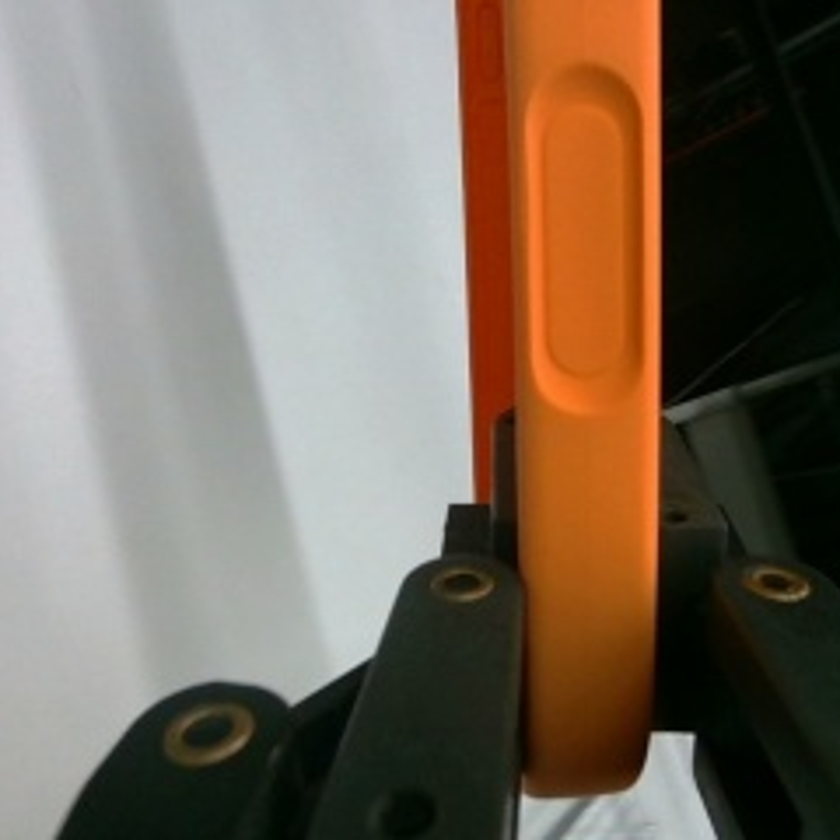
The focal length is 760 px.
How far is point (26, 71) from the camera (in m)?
0.206
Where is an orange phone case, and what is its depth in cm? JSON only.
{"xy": [582, 43], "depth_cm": 6.3}
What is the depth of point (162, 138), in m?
0.238
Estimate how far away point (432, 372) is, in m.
0.317
